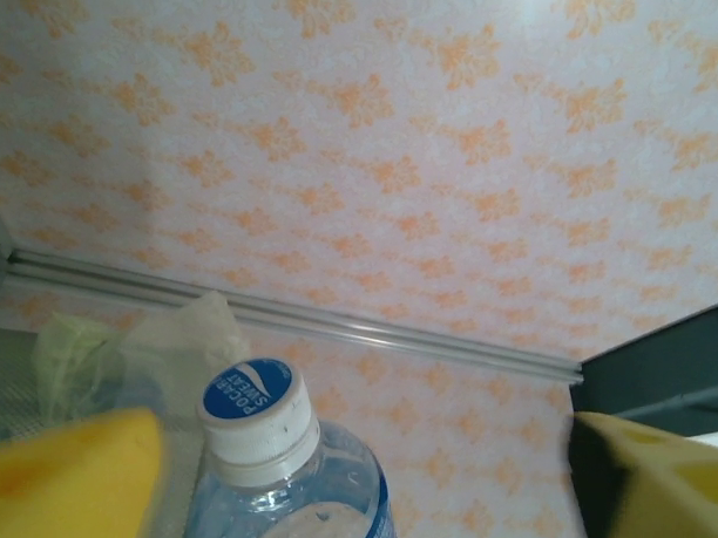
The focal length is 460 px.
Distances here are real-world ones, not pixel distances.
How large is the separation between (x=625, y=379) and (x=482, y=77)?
239.4 centimetres

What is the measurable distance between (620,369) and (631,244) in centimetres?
213.1

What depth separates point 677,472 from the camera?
0.069 meters

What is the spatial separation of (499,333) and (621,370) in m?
1.944

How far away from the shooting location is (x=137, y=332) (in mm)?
336

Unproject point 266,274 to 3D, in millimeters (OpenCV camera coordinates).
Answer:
(-132, 9, 663)

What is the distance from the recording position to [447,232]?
557 mm

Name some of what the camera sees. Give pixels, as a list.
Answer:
- capped bottle (263, 437)

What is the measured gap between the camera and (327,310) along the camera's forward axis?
0.747 m

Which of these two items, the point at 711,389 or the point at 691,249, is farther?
the point at 711,389

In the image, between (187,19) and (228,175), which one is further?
(228,175)

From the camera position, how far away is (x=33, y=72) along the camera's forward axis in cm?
38.5

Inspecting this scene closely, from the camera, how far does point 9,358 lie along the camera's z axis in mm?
315

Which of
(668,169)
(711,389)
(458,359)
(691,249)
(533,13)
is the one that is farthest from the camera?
(711,389)

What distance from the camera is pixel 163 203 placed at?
21.06 inches

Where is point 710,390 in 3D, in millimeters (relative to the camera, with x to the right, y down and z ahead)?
(1447, 503, 1890)

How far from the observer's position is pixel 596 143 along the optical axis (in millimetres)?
425

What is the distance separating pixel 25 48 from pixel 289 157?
23.0 centimetres
